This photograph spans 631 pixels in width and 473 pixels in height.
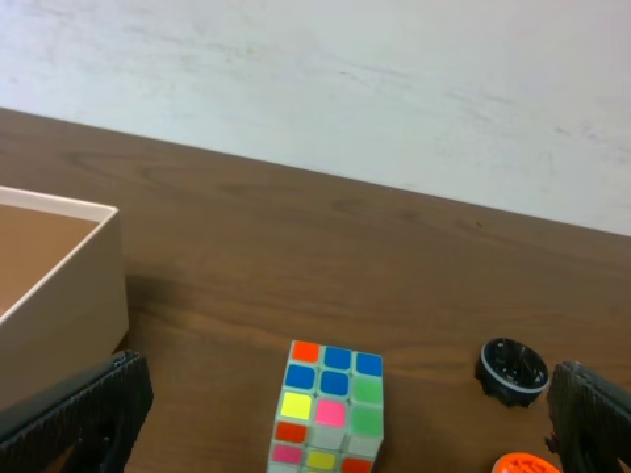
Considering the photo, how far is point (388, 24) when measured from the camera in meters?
0.494

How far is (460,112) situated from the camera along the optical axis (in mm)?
534

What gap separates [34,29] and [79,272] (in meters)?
0.480

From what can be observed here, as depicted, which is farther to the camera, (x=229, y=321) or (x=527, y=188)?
(x=527, y=188)

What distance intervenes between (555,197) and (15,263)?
0.609 m

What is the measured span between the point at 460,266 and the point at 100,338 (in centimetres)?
35.0

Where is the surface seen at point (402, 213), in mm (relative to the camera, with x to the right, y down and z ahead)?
(114, -30, 543)

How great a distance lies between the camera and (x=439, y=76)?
51.6 centimetres

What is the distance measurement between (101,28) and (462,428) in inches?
23.26

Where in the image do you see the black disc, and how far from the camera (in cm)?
(513,369), 31.1 cm

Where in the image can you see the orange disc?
(527, 463)

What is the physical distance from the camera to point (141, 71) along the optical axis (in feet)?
1.845

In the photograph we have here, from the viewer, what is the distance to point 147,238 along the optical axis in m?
0.417

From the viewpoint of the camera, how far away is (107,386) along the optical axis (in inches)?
3.33

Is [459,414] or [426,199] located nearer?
[459,414]

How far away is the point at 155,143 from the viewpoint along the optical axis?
599mm

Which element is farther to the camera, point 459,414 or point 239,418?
point 459,414

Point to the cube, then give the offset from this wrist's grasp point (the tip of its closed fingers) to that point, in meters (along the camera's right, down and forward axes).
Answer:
[326,407], offset (-0.001, 0.054, 0.126)

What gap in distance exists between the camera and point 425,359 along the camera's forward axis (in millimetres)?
336

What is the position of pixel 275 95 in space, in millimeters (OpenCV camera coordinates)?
(-50, -183, 555)
